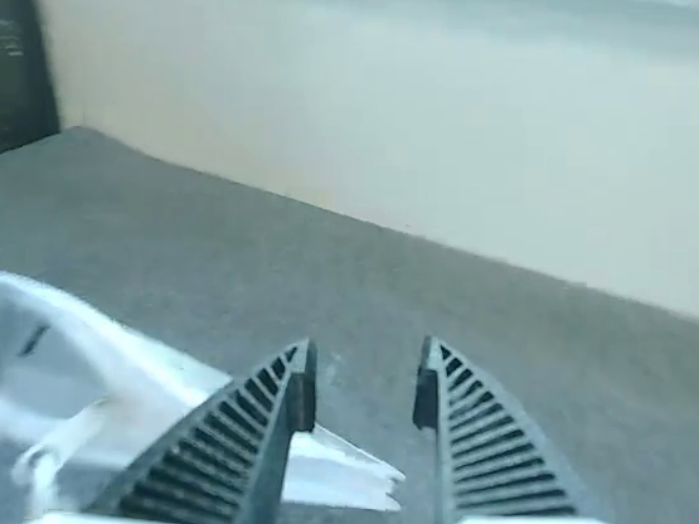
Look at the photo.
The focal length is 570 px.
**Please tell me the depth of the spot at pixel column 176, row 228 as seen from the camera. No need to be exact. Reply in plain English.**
From where the picture was taken, the spot at pixel column 176, row 228 is about 55 centimeters away.

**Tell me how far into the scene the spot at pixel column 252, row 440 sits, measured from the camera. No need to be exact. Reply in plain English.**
From the lens, the spot at pixel column 252, row 440 is about 10 centimeters away.

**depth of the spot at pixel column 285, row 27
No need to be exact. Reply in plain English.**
The camera is separated from the spot at pixel column 285, row 27 by 54 centimeters.

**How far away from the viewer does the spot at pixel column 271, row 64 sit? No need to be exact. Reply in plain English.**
In camera coordinates, the spot at pixel column 271, row 64 has a depth of 57 centimeters.

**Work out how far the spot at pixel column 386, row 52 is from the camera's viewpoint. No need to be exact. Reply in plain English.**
The spot at pixel column 386, row 52 sits 50 centimeters from the camera.

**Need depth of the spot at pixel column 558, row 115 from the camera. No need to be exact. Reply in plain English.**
Looking through the camera, the spot at pixel column 558, row 115 is about 45 centimeters away.

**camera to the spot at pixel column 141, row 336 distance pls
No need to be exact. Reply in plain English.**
The depth of the spot at pixel column 141, row 336 is 42 centimeters.

